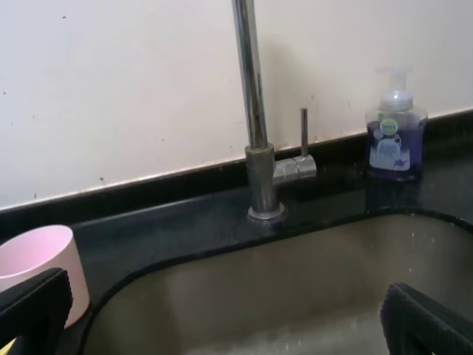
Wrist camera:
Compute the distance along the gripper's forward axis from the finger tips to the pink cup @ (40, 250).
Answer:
184 millimetres
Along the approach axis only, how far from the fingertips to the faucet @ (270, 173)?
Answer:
309 millimetres
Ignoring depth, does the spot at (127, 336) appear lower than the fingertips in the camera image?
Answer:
yes
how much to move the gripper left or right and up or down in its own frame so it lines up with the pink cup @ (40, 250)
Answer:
195 millimetres left, then 144 millimetres down
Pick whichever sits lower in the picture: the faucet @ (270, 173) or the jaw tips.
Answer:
the jaw tips
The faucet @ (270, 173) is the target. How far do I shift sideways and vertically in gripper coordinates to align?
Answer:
52 millimetres right, then 115 millimetres down
